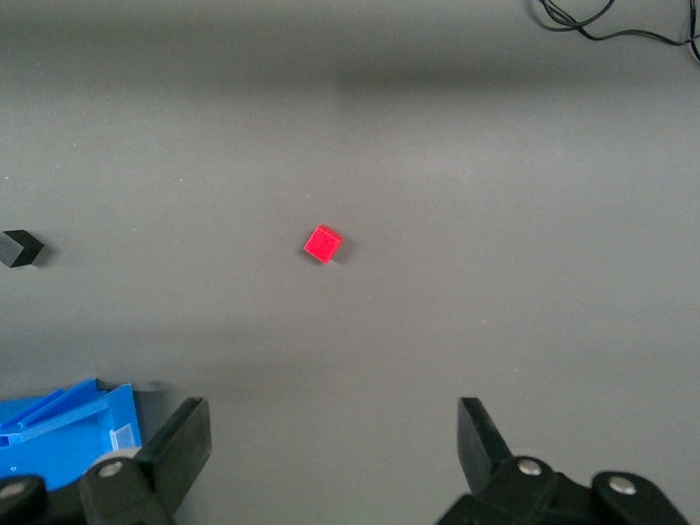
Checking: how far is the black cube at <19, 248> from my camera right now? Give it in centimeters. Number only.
54.7
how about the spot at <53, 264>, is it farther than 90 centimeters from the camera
No.
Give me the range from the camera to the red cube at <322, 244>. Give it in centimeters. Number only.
55.8
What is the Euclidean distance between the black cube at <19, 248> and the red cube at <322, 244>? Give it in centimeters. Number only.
39.5
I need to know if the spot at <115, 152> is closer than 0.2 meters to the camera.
No.
